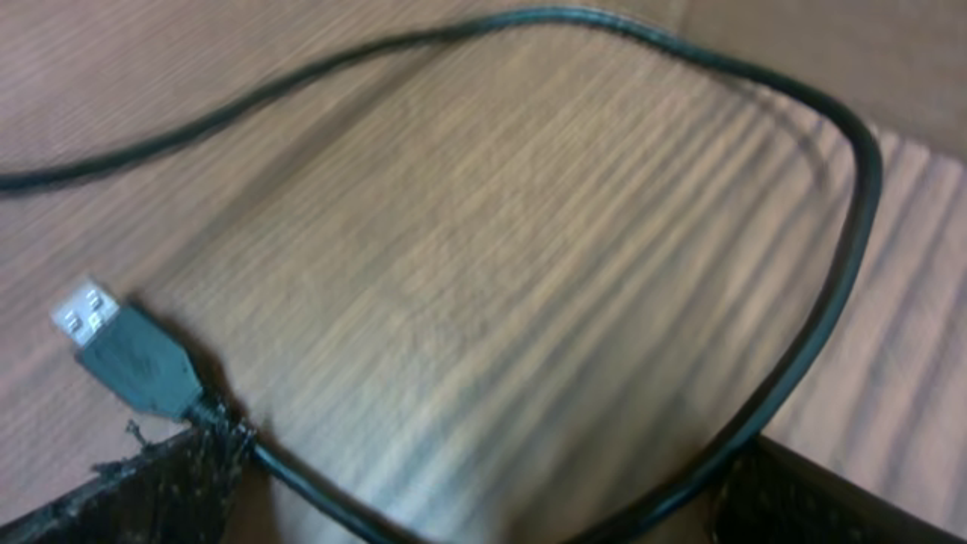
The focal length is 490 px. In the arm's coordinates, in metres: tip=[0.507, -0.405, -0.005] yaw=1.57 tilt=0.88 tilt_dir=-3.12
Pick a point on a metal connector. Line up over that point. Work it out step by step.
Metal connector: at (85, 312)
Spot straight below the gripper: (479, 452)
Offset right in the image ≈ -0.097 m
Offset up in the image ≈ 0.032 m
Image right, in the arm's axes = (cos(yaw), sin(yaw)) = (cos(1.57), sin(1.57)) = (0.001, 1.000)
Image up, in the arm's axes = (-sin(yaw), cos(yaw)) = (-1.000, 0.001)
Move = offset right * image right + offset up * image up = -0.097 * (0.001, 1.000) + 0.032 * (-1.000, 0.001) = (-0.032, -0.097) m
New position = tip + move = (0.507, -0.405) + (-0.032, -0.097) = (0.475, -0.502) m
Distance to move = sqrt((-0.032)^2 + (-0.097)^2) = 0.102 m
Lined up before the move (within 0.02 m)? 0.102 >= 0.02, so no
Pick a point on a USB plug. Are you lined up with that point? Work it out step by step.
USB plug: at (129, 352)
Spot straight below the gripper: (479, 452)
Offset right in the image ≈ -0.080 m
Offset up in the image ≈ 0.021 m
Image right, in the arm's axes = (cos(yaw), sin(yaw)) = (cos(1.57), sin(1.57)) = (0.001, 1.000)
Image up, in the arm's axes = (-sin(yaw), cos(yaw)) = (-1.000, 0.001)
Move = offset right * image right + offset up * image up = -0.080 * (0.001, 1.000) + 0.021 * (-1.000, 0.001) = (-0.021, -0.080) m
New position = tip + move = (0.507, -0.405) + (-0.021, -0.080) = (0.486, -0.485) m
Distance to move = sqrt((-0.021)^2 + (-0.080)^2) = 0.083 m
Lined up (within 0.02 m)? 0.083 >= 0.02, so no
